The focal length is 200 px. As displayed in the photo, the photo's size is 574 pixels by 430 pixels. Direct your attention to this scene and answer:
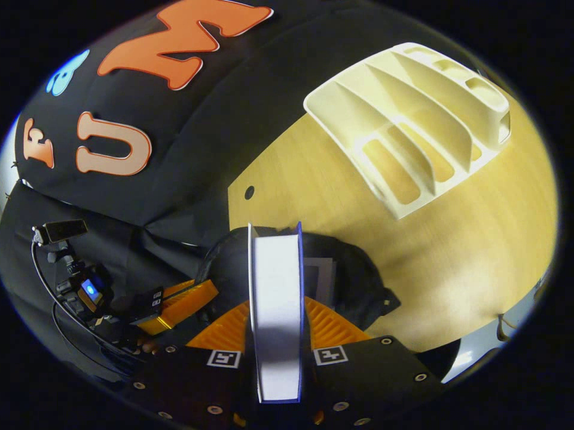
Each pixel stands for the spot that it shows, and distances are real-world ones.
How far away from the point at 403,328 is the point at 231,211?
29.00 inches

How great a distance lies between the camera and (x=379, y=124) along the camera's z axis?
0.35 m

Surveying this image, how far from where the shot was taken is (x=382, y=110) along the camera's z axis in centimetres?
32.0

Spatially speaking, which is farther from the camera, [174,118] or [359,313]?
[174,118]

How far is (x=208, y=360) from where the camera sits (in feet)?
0.17

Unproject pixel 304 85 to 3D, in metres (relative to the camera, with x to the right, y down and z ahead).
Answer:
(0.064, -0.433, 0.440)

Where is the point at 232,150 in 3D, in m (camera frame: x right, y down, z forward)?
(-0.192, -0.264, 0.632)

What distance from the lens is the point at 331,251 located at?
0.35 meters

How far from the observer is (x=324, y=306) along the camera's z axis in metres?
0.12

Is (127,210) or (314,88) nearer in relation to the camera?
(314,88)

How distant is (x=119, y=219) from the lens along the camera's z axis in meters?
0.72

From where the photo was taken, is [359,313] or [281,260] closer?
[281,260]

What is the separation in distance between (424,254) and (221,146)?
662 mm

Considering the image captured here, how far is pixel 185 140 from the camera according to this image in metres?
0.50

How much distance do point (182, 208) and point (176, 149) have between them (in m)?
0.45

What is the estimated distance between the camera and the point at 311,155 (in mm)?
508

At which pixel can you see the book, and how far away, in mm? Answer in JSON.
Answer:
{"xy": [277, 299], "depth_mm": 113}

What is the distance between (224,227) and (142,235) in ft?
1.59
